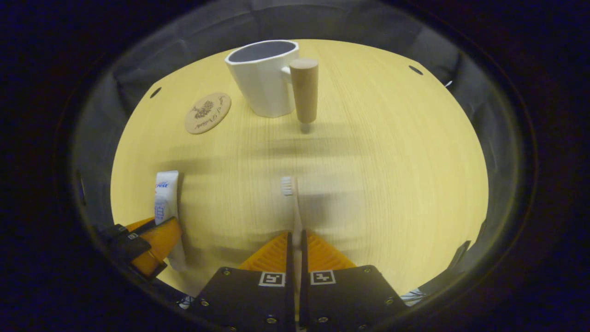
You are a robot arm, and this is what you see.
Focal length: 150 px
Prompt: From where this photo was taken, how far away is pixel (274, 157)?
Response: 17.6 cm

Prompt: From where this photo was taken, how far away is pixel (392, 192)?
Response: 15.3 cm

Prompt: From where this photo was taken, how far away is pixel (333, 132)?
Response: 17.8 cm

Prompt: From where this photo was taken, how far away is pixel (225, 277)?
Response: 6.5 cm

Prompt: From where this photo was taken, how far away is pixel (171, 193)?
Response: 15.9 cm

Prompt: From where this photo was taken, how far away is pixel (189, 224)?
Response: 16.7 cm

